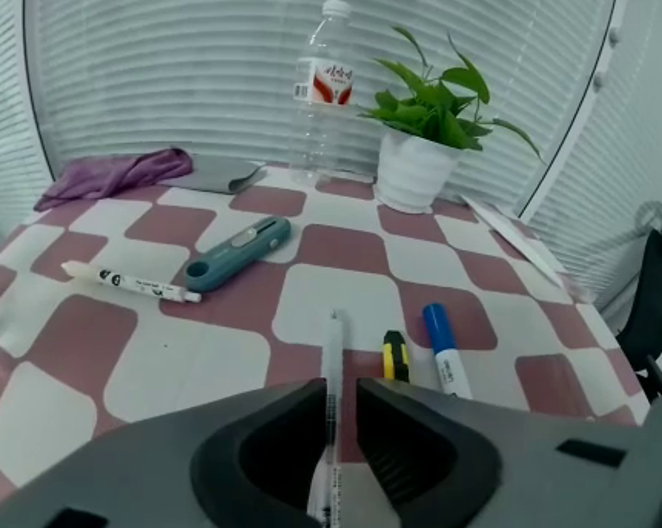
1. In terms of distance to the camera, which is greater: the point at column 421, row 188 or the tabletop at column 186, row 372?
The point at column 421, row 188.
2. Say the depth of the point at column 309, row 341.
14.5 centimeters.
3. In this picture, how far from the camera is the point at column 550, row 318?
18.9 centimeters.
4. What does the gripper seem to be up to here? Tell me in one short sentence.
It seems to be lining up with or picking up a slim, pen-like object from the table.
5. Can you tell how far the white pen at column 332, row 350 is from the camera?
13.9 centimeters.
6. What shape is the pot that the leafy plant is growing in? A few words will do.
Round, tapering towards the base
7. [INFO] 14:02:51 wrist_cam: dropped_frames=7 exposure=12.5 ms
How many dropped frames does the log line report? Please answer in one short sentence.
The log line reports 7 dropped frames.
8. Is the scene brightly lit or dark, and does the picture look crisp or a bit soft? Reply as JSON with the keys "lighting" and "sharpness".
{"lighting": "brightly lit", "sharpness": "a bit soft"}
